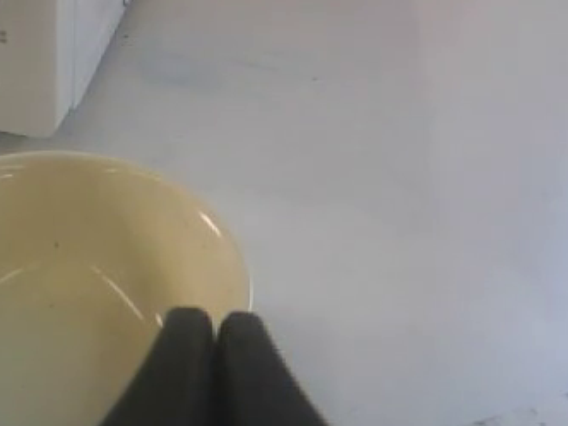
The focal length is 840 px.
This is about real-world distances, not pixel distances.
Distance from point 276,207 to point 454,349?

104 millimeters

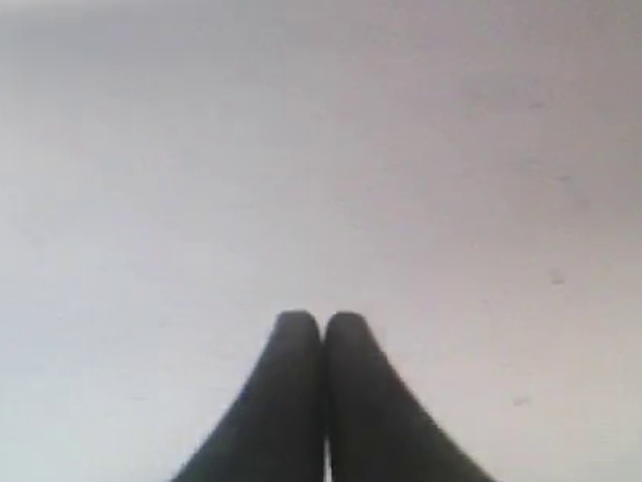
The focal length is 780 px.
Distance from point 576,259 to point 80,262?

147 millimeters

